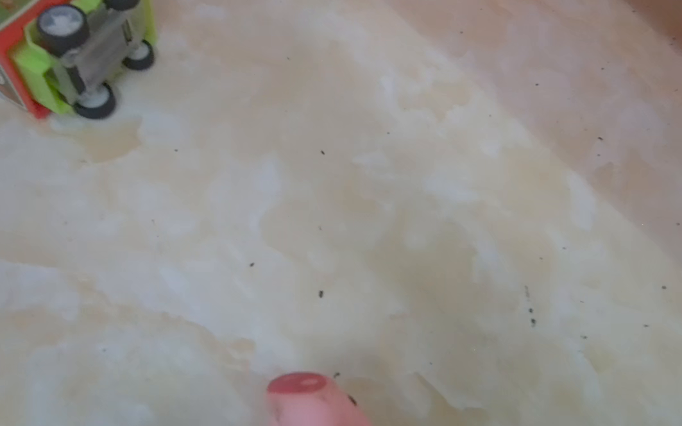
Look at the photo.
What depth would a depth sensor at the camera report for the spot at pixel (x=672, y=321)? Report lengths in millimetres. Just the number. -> 187
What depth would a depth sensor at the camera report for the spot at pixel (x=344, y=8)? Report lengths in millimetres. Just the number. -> 196
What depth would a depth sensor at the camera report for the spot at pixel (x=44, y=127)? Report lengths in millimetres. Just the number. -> 134
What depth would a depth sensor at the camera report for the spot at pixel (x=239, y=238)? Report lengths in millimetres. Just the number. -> 141
